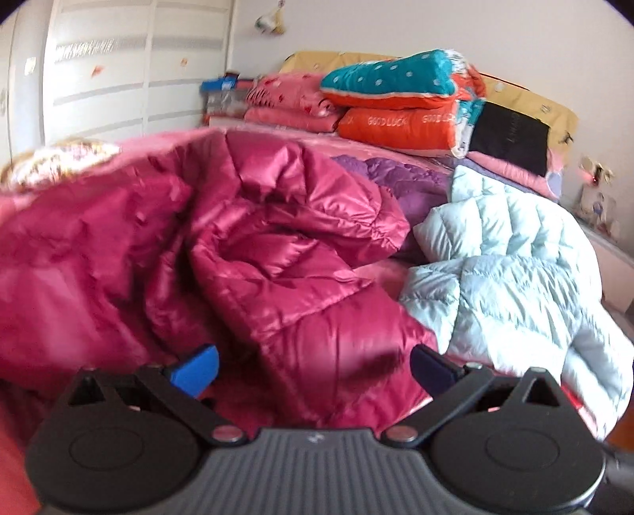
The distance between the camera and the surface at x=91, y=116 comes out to 136.6 centimetres.
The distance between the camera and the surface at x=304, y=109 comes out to 122.5 centimetres.
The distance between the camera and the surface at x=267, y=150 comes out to 17.8 centimetres.
